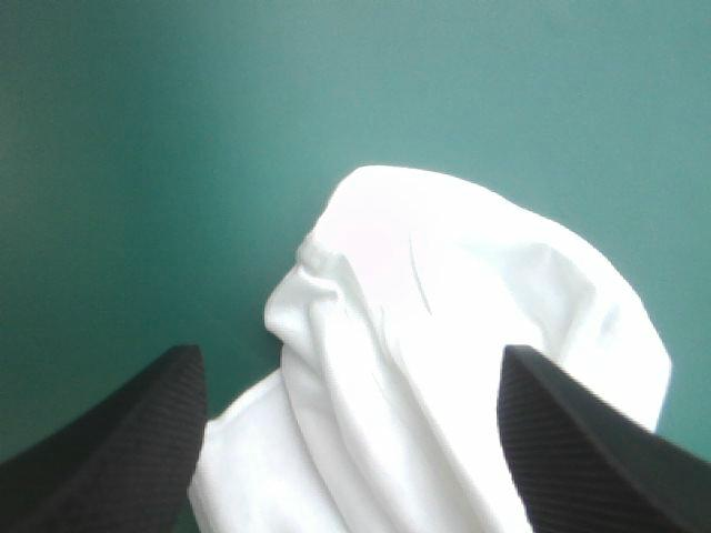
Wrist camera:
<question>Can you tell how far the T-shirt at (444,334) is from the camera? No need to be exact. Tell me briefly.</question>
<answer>209 mm or so.</answer>
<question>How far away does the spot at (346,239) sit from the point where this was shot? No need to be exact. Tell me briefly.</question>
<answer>212 mm.</answer>
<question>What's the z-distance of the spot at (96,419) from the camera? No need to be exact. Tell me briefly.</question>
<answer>Maybe 86 mm.</answer>
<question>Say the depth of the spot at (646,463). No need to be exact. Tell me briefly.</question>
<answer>Somewhere near 74 mm.</answer>
